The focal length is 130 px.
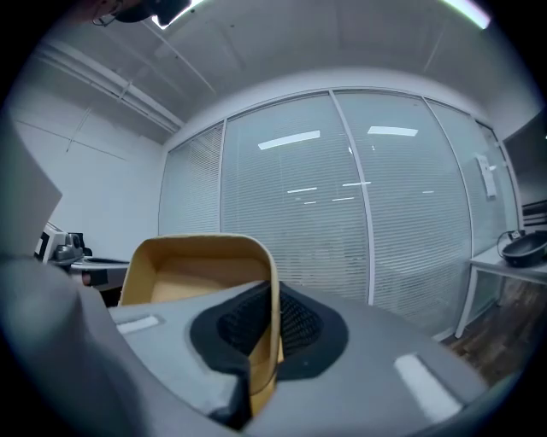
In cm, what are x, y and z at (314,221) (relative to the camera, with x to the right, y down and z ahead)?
(25.8, 2.9, 83.0)

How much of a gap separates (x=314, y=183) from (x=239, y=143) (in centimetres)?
78.3

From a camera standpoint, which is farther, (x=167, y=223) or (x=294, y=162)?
(x=167, y=223)

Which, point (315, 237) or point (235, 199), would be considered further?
point (235, 199)

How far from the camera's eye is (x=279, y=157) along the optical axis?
3.130 feet

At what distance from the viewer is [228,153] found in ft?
3.65

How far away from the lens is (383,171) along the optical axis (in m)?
0.71

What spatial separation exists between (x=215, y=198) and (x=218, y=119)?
0.98 meters

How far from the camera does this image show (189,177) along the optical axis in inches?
49.07

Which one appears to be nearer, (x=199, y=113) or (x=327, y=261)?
(x=327, y=261)

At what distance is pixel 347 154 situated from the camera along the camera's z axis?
80.1 centimetres

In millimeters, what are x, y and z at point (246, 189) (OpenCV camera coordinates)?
(-226, -218, 1007)

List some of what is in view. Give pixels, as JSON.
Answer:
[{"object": "container", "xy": [197, 274]}]

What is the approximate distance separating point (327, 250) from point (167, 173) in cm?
209.4

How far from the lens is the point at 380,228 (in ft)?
2.27

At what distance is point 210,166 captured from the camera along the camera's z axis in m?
1.16

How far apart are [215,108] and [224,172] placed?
3.484 ft

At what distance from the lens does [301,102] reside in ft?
3.13
